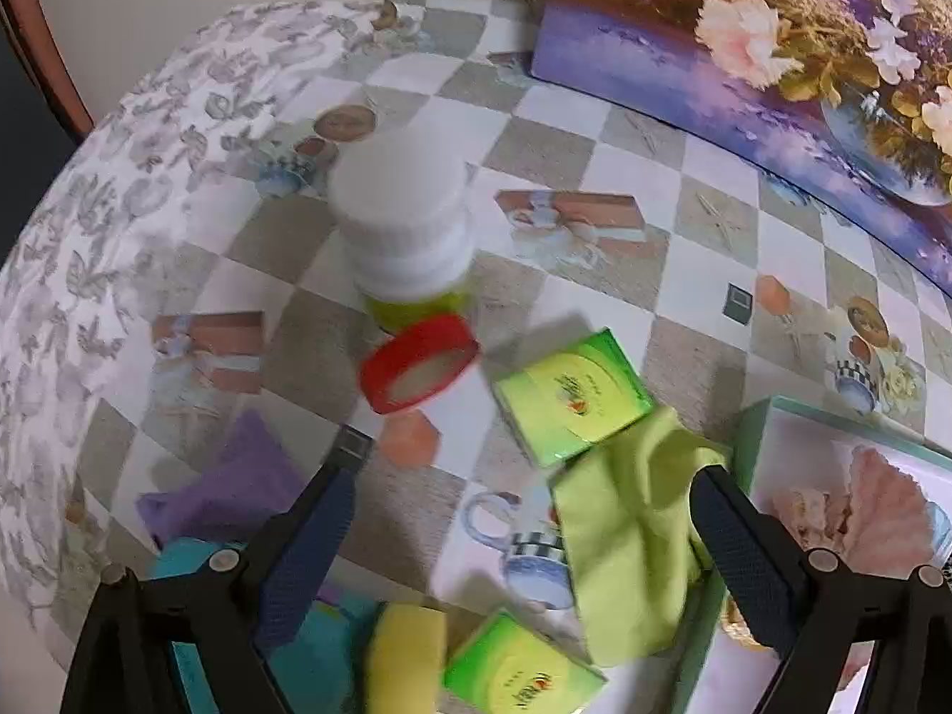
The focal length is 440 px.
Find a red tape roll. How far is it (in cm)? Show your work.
Location: (424, 358)
Edges: (364, 394), (471, 332)
Apparent span = √((471 - 364)² + (394 - 332)²) = 124 px
Actual span ≈ 5.3 cm
Depth = focal length · actual span / apparent span = 440 · 5.3 / 124 = 18.8 cm
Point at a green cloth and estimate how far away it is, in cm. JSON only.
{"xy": [634, 552], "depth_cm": 18.9}
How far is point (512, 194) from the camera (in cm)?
26.8
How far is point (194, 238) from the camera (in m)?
0.237
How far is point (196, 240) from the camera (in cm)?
23.7
